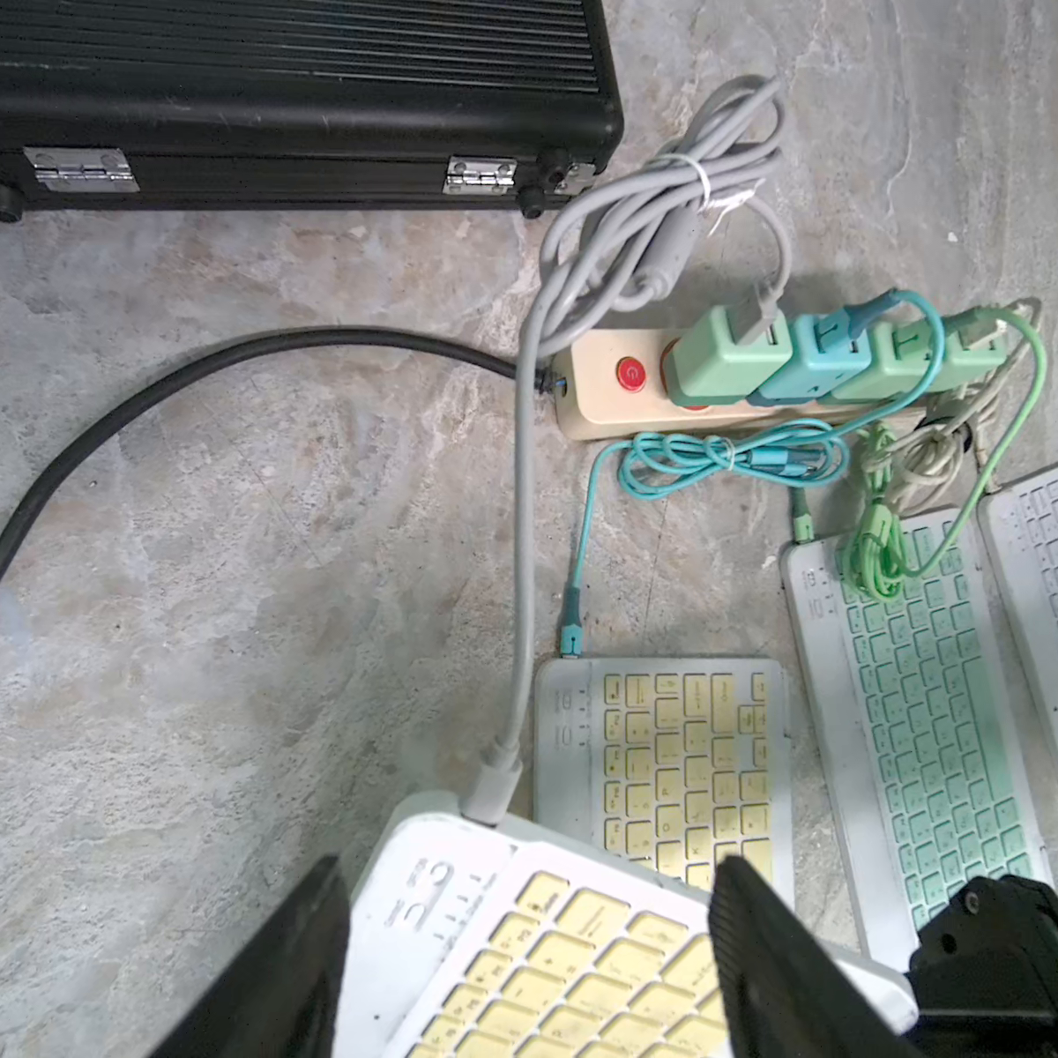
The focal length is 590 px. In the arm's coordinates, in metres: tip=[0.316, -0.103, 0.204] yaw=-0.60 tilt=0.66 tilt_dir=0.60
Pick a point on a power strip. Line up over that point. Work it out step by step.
Power strip: pixel (614, 402)
Going straight down, the gripper lands at: (485, 809)
Gap right in the picture ≈ 0.092 m
Gap up in the picture ≈ 0.142 m
Picture right, in the arm's axes = (cos(yaw), sin(yaw)) = (cos(-0.60), sin(-0.60)) = (0.825, -0.565)
Picture up, in the arm's axes = (-sin(yaw), cos(yaw)) = (0.565, 0.825)
Move = gap right × picture right + gap up × picture up = 0.092 × (0.825, -0.565) + 0.142 × (0.565, 0.825) = (0.156, 0.065) m
Target = tip + move = (0.316, -0.103) + (0.156, 0.065) = (0.472, -0.038) m
Length of the move = √(0.156² + 0.065²) = 0.169 m
Lined up to begin with (within 0.02 m)? 0.169 ≥ 0.02, so no
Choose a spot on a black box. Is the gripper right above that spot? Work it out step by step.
Black box: pixel (15, 104)
Going straight down, the gripper lands at: (485, 809)
Gap right in the picture ≈ -0.150 m
Gap up in the picture ≈ 0.209 m
Picture right, in the arm's axes = (cos(yaw), sin(yaw)) = (cos(-0.60), sin(-0.60)) = (0.825, -0.565)
Picture up, in the arm's axes = (-sin(yaw), cos(yaw)) = (0.565, 0.825)
Move = gap right × picture right + gap up × picture up = -0.150 × (0.825, -0.565) + 0.209 × (0.565, 0.825) = (-0.006, 0.257) m
Target = tip + move = (0.316, -0.103) + (-0.006, 0.257) = (0.310, 0.154) m
Length of the move = √((-0.006)² + 0.257²) = 0.257 m
Lined up (within 0.02 m)? 0.257 ≥ 0.02, so no
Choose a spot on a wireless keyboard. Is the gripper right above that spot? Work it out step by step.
Wireless keyboard: pixel (903, 663)
Going straight down, the gripper lands at: (485, 809)
Gap right in the picture ≈ 0.294 m
Gap up in the picture ≈ 0.015 m
Picture right, in the arm's axes = (cos(yaw), sin(yaw)) = (cos(-0.60), sin(-0.60)) = (0.825, -0.565)
Picture up, in the arm's axes = (-sin(yaw), cos(yaw)) = (0.565, 0.825)
Move = gap right × picture right + gap up × picture up = 0.294 × (0.825, -0.565) + 0.015 × (0.565, 0.825) = (0.251, -0.154) m
Target = tip + move = (0.316, -0.103) + (0.251, -0.154) = (0.567, -0.257) m
Length of the move = √(0.251² + (-0.154)²) = 0.294 m
Lined up (within 0.02 m)? 0.294 ≥ 0.02, so no
